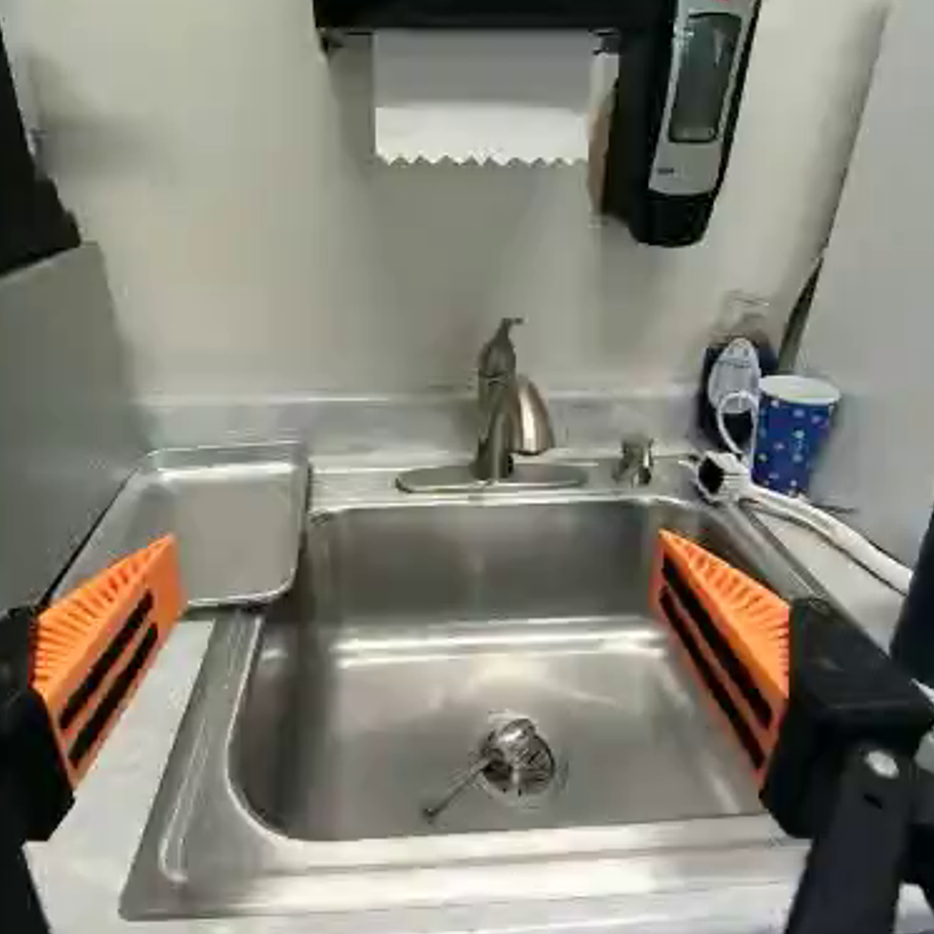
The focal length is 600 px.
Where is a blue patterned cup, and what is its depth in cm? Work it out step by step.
Pixel: (795, 434)
Endpoints: (783, 491), (801, 377)
Size in pixels = sqrt((801 - 783)^2 + (491 - 377)^2) = 115 px
True size: about 14.6 cm
Distance = focal length * true size / size in pixels = 600 * 14.6 / 115 = 76.2 cm
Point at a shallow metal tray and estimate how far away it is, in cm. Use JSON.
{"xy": [226, 524], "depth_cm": 72.0}
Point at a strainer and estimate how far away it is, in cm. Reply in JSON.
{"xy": [517, 754], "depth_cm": 69.1}
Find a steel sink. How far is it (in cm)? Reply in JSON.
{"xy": [414, 862], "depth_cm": 39.6}
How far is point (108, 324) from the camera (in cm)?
74.3
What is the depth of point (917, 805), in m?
0.10
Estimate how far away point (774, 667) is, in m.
0.12
